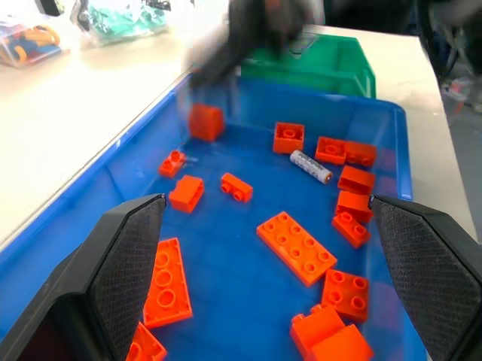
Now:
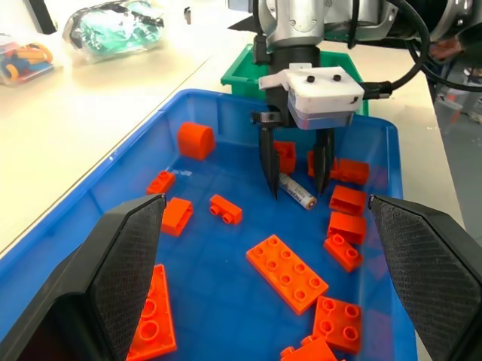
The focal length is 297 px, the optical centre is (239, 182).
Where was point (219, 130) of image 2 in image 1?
[228, 112]
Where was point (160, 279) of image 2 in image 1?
[175, 252]
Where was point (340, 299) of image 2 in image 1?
[348, 272]
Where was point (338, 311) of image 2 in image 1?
[347, 283]
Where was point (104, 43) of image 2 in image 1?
[111, 26]
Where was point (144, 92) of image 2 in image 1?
[153, 75]
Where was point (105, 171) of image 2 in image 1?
[119, 148]
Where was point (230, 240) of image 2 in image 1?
[241, 216]
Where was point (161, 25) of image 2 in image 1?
[168, 8]
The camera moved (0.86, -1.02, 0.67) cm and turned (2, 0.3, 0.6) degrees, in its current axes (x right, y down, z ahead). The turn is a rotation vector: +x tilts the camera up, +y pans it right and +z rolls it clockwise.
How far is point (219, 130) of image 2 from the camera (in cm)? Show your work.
Same point in image 1: (228, 112)
Lens distortion: small
With the camera's turn undone = (228, 112) rotated by (-2, -0.3, -0.6) degrees = (226, 123)
Disparity in x = 226 - 219 = 7 px, too small to triangulate
Depth ≈ 35.1 cm
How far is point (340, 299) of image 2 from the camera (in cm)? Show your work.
Same point in image 1: (348, 272)
Lens distortion: small
With the camera's turn undone = (348, 272) rotated by (-2, -0.3, -0.6) degrees = (348, 282)
Disparity in y = 282 - 299 = -17 px
Pixels from centre = 282 - 182 = 100 px
Depth = (focal length * move down - pixels from centre * move ahead) / disparity = (297 * (-1.02) - 100 * 0.67) / (-17) = (-302.94 - 67) / (-17) = -369.94 / (-17) = 21.8 cm
